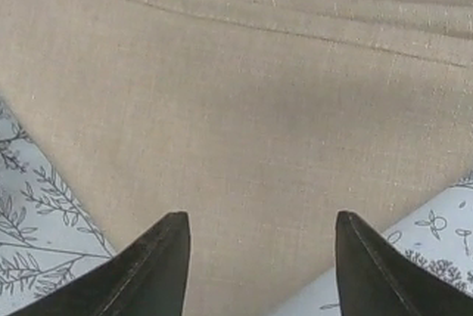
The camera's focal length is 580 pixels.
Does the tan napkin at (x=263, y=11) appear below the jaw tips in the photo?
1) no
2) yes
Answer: 1
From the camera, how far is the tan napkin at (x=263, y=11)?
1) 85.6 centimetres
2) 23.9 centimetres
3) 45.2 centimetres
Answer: 2
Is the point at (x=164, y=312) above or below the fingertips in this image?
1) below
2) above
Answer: 1
